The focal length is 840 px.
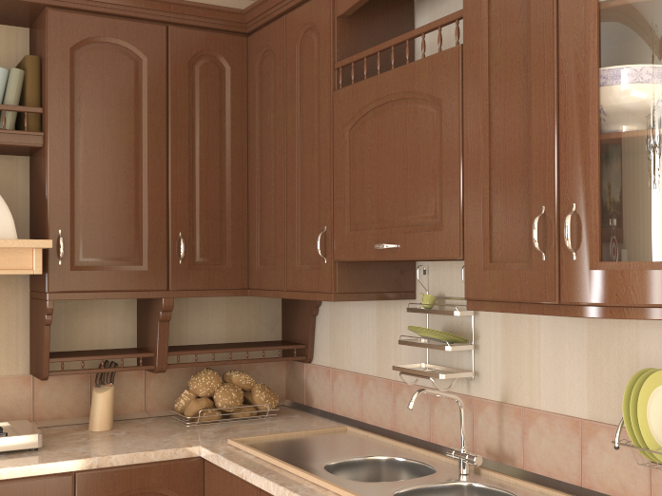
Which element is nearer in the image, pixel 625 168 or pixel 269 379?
pixel 625 168

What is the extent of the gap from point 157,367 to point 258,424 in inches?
16.2

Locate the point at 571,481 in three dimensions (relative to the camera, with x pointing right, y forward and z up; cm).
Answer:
(59, 208, -58)

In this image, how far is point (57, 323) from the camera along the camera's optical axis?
298 centimetres

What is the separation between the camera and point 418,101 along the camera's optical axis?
7.08 feet

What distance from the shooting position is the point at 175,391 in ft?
10.5

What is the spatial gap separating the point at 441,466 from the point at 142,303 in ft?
4.28

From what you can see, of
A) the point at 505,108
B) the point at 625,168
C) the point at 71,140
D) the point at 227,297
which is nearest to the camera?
the point at 625,168

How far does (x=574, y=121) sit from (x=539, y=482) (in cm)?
97

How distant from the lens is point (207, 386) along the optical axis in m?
3.01

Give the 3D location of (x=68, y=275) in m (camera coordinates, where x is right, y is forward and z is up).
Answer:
(-0.85, 2.71, -0.09)

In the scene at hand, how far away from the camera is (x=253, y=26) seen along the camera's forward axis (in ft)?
9.83

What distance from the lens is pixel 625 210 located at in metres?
1.63

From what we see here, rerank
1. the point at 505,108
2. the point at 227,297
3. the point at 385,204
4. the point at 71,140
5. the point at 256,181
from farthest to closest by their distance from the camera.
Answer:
1. the point at 227,297
2. the point at 256,181
3. the point at 71,140
4. the point at 385,204
5. the point at 505,108

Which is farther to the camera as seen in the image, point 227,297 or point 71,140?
point 227,297

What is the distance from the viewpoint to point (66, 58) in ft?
8.94

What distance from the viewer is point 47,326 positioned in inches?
107

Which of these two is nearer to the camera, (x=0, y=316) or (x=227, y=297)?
(x=0, y=316)

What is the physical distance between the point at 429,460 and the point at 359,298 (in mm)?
515

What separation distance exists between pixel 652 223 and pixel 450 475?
3.08 feet

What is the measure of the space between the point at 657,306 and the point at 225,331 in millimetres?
2008

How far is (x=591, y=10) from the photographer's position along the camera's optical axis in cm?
167

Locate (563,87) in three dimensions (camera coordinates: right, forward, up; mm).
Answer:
(469, 1719, 323)
